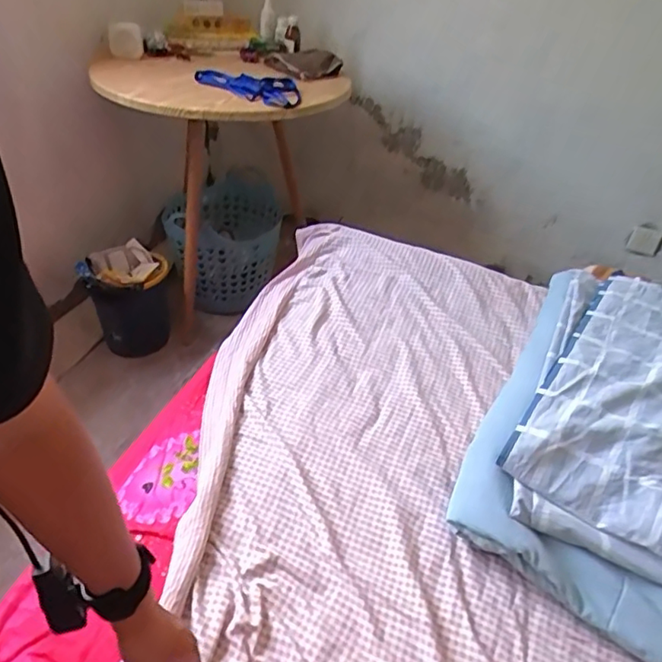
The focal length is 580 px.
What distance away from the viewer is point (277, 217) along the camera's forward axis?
6.174 ft

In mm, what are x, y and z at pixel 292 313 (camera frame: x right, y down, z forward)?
(-78, -36, 1168)

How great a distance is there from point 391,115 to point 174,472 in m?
1.28

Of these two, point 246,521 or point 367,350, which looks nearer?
point 246,521

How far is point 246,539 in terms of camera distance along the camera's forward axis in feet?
2.51

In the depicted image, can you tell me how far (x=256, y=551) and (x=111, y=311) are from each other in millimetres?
1093

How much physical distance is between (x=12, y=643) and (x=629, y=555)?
0.73 meters

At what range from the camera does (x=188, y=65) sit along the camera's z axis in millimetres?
1468

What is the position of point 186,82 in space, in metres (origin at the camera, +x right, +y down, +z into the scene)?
(-0.349, -0.598, 1.387)

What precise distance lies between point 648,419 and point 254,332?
26.57 inches

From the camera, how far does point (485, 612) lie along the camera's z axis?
718 millimetres

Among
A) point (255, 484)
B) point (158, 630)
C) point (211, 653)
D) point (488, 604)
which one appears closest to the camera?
point (158, 630)

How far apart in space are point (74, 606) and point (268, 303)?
2.448 ft

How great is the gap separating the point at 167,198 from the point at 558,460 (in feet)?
4.50

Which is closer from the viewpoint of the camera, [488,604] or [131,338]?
[488,604]

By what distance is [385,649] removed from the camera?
670mm

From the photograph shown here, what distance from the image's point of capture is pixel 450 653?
66.6cm

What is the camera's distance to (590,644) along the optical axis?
2.287 ft

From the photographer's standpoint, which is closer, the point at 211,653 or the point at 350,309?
the point at 211,653

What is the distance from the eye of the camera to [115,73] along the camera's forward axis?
1.37m

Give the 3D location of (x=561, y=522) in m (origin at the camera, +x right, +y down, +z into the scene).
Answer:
(0.290, 0.241, 0.726)

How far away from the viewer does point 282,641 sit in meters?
0.67

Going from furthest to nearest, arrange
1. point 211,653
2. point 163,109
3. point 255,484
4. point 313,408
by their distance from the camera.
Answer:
point 163,109 > point 313,408 > point 255,484 > point 211,653
